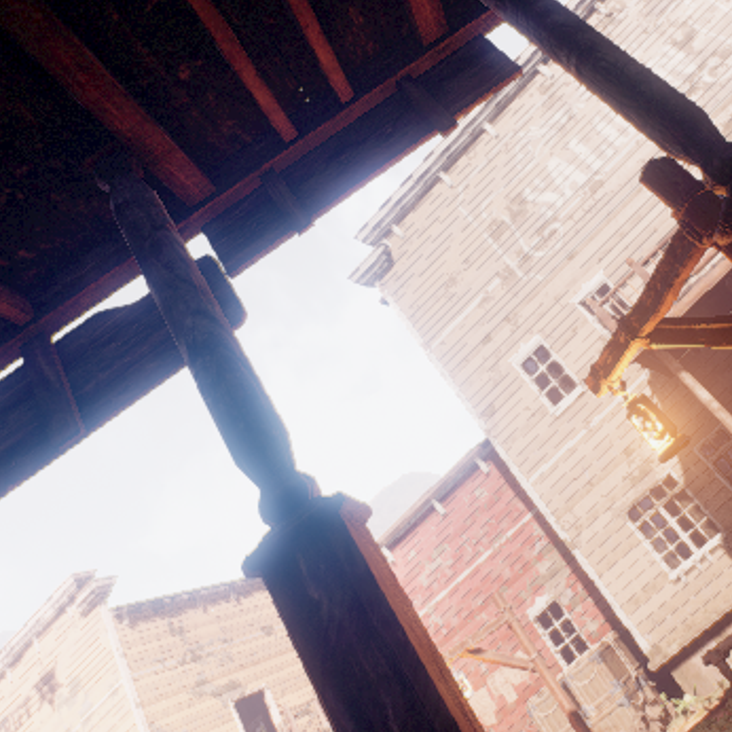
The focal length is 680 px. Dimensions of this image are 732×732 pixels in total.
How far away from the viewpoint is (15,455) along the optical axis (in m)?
3.70

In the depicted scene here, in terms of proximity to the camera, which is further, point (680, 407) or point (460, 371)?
point (460, 371)

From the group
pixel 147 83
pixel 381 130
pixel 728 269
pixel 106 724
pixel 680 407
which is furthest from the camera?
pixel 106 724

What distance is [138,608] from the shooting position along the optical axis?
986 inches

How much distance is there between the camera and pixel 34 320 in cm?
382

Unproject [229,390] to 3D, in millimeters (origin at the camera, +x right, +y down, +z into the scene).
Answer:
(-480, 69, 2572)

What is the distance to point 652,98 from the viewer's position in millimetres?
2393

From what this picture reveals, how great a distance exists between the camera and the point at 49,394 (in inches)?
146

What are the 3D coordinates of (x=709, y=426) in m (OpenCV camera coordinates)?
(6.83, 1.17, 13.04)

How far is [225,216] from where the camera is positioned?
3752 mm

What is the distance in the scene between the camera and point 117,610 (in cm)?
2443

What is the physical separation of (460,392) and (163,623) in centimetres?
1486

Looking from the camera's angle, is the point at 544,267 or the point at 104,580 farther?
the point at 104,580

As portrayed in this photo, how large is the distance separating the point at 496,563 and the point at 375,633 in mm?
17353

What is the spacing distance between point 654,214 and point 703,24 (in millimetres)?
4560

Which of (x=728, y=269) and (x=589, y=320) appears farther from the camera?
(x=589, y=320)

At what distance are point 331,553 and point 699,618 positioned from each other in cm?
1318

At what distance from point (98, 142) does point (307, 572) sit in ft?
7.37

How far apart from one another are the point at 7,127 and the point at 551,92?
49.6 feet

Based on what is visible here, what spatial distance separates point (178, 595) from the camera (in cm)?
2617

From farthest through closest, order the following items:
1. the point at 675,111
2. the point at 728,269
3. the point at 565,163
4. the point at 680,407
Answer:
the point at 565,163 > the point at 680,407 > the point at 728,269 > the point at 675,111

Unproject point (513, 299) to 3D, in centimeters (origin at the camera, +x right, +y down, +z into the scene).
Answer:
(353, -162, 1576)

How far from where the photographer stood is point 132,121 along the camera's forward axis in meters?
3.15
